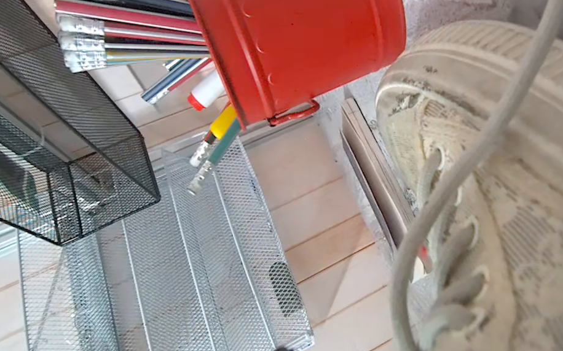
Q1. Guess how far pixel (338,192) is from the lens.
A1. 29 inches

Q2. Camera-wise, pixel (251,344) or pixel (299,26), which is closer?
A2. pixel (299,26)

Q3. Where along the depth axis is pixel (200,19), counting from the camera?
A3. 9 inches

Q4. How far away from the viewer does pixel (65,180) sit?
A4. 25 inches

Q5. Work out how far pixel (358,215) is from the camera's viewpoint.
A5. 28 inches

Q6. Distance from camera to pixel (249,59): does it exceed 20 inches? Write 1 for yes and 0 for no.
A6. 0

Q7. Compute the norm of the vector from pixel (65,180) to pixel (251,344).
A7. 13 inches

